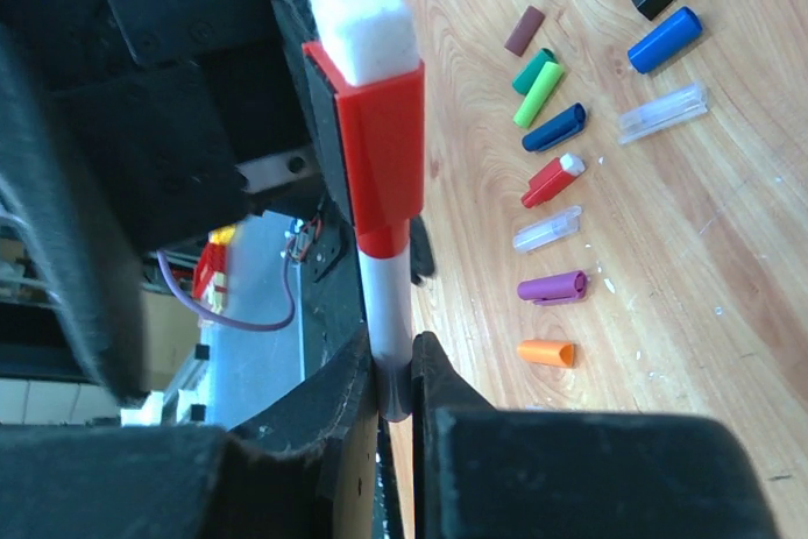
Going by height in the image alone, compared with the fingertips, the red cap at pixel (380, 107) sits higher.
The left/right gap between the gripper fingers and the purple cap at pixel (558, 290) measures 8.0 cm right.
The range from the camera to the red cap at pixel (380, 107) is 6.0 cm.
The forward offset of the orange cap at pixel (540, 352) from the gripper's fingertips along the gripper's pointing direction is 5.8 cm.
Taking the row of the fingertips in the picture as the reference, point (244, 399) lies below it.
